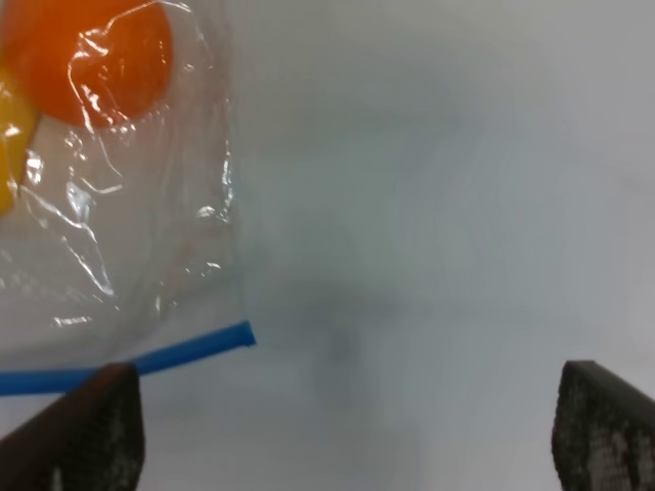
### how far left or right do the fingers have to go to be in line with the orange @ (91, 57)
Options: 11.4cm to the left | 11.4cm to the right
11.4cm to the left

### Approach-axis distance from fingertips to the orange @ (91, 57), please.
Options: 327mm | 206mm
206mm

